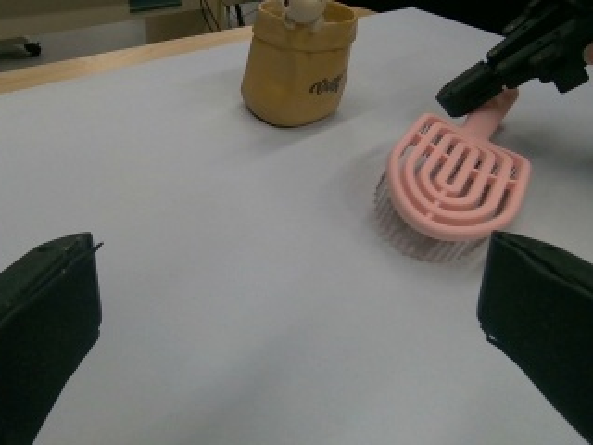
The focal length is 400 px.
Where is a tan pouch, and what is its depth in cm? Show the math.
Location: (299, 63)
Endpoints: (249, 53), (346, 71)
Apparent size = √((346 - 249)² + (71 - 53)²) = 99 px
Actual size ≈ 7.5 cm
Distance from the camera = focal length · actual size / apparent size = 400 · 7.5 / 99 = 30.3 cm
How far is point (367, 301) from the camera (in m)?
0.20
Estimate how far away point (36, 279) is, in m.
0.07
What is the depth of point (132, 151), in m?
0.28
